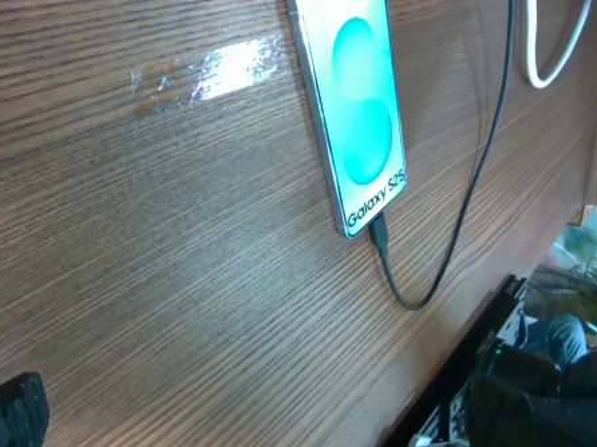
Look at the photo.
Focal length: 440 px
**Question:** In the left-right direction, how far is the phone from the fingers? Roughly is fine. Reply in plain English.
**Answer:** Taken left-right from the claw, the phone is located 4 cm to the right.

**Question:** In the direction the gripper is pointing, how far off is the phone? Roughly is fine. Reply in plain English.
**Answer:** The forward distance from the fingertips along the gripper's axis to the phone is 17 cm.

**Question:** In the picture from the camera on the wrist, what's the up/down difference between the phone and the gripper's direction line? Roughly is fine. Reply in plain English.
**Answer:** In the wrist view, the vertical jog that puts the tool tip in line with the phone is 7 cm up.

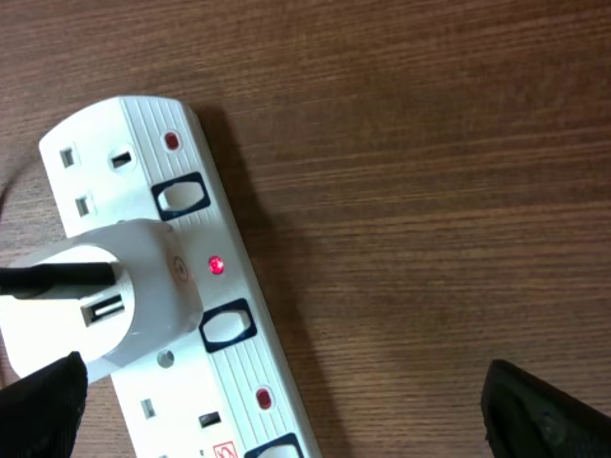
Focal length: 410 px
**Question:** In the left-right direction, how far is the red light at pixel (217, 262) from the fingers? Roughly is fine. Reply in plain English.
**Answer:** Taken left-right from the claw, the red light at pixel (217, 262) is located 3 cm to the left.

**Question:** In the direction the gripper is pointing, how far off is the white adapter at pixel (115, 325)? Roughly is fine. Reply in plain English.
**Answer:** The forward distance from the fingertips along the gripper's axis to the white adapter at pixel (115, 325) is 3 cm.

